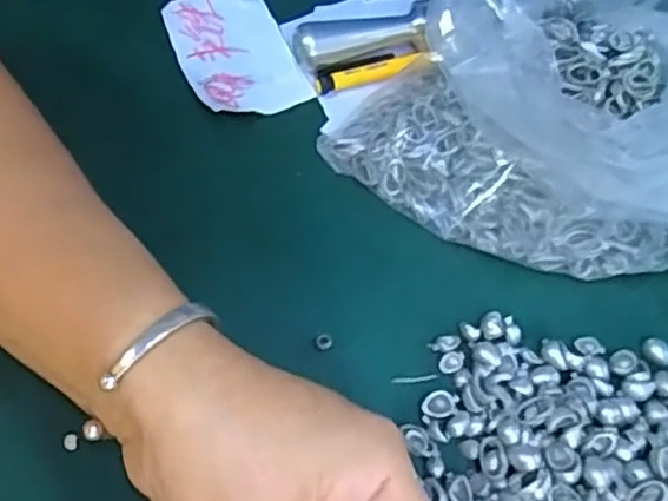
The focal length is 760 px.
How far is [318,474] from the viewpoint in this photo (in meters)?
0.22

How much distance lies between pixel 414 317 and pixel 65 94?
207mm

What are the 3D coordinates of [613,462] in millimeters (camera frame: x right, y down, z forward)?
(103, 79, 302)

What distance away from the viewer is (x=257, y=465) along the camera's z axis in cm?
21.2

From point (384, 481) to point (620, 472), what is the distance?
120 mm

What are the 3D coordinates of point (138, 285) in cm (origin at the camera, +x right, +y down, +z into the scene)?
(-6.3, 1.1, 23.7)

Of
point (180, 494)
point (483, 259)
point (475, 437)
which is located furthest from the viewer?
point (483, 259)

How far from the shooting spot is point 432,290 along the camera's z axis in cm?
32.5

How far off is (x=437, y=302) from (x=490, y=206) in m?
0.05

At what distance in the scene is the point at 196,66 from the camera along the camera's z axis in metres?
0.35

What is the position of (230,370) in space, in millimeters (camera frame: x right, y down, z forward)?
(-32, 36, 224)

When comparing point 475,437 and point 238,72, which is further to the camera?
point 238,72

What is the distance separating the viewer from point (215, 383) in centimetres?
21.9

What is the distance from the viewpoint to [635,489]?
0.29 metres

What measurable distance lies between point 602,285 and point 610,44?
107mm

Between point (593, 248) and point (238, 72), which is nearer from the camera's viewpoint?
point (593, 248)

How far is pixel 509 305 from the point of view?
327 mm

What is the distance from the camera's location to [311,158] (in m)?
0.34

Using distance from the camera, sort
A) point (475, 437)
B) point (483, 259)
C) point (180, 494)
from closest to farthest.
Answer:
point (180, 494) < point (475, 437) < point (483, 259)

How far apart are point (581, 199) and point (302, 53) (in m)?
0.14

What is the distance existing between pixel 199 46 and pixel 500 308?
0.599 ft

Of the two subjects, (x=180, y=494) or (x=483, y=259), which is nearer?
(x=180, y=494)

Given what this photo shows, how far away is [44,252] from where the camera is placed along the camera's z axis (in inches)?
9.40
